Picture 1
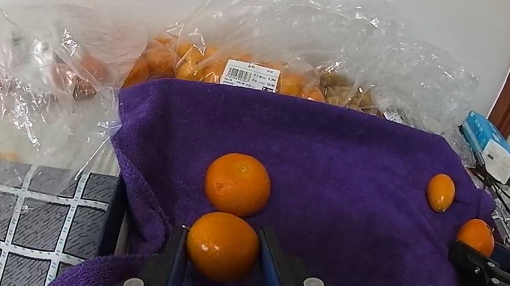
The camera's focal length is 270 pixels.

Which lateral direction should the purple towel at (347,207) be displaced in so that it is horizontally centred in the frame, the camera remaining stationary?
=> Left
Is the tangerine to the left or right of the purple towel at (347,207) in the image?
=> Left
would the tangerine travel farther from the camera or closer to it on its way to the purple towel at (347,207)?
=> Farther
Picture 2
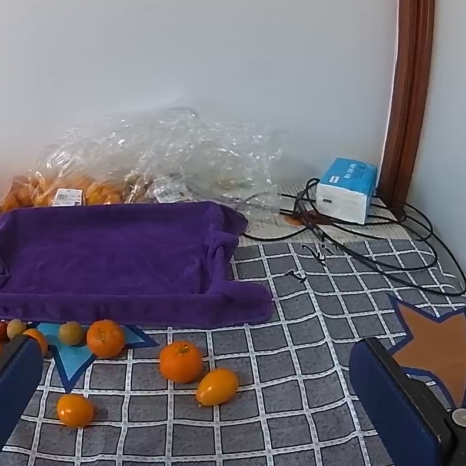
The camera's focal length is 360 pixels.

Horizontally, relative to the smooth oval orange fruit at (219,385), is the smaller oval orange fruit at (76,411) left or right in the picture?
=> Left
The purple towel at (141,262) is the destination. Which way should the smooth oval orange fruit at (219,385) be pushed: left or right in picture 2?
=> Left
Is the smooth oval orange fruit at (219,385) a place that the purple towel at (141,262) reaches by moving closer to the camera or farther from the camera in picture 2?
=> Closer
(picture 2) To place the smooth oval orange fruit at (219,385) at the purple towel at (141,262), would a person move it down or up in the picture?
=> Up
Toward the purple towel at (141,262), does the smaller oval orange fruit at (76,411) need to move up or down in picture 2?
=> Up
